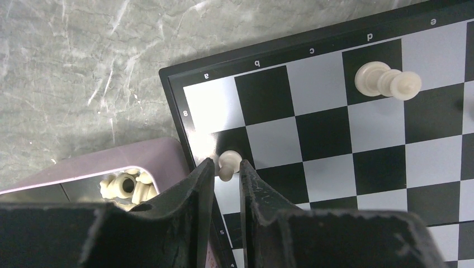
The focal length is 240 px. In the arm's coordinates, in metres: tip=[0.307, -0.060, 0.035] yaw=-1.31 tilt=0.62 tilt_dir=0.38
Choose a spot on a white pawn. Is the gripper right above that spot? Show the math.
White pawn: pixel (229, 158)
Spot straight below the gripper: (228, 159)
Gap right in the image ≈ 0.001 m
Gap up in the image ≈ -0.001 m
Image right, in the arm's axes = (cos(yaw), sin(yaw)) = (cos(-1.31), sin(-1.31)) = (0.258, -0.966)
Image up, in the arm's axes = (-sin(yaw), cos(yaw)) = (0.966, 0.258)
Move = gap right · image right + gap up · image up = 0.001 · (0.258, -0.966) + (-0.001) · (0.966, 0.258) = (-0.001, -0.001) m
New position = tip + move = (0.307, -0.060) + (-0.001, -0.001) = (0.306, -0.061) m
Distance to move = √((-0.001)² + (-0.001)²) = 0.001 m
Lined up (within 0.02 m)? 0.001 < 0.02, so yes
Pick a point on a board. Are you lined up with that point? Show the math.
Board: pixel (349, 150)
Spot straight below the gripper: (228, 159)
Gap right in the image ≈ 0.077 m
Gap up in the image ≈ 0.007 m
Image right, in the arm's axes = (cos(yaw), sin(yaw)) = (cos(-1.31), sin(-1.31)) = (0.258, -0.966)
Image up, in the arm's axes = (-sin(yaw), cos(yaw)) = (0.966, 0.258)
Move = gap right · image right + gap up · image up = 0.077 · (0.258, -0.966) + 0.007 · (0.966, 0.258) = (0.027, -0.073) m
New position = tip + move = (0.307, -0.060) + (0.027, -0.073) = (0.334, -0.133) m
Distance to move = √(0.027² + (-0.073)²) = 0.078 m
Lined up (within 0.02 m)? 0.078 ≥ 0.02, so no
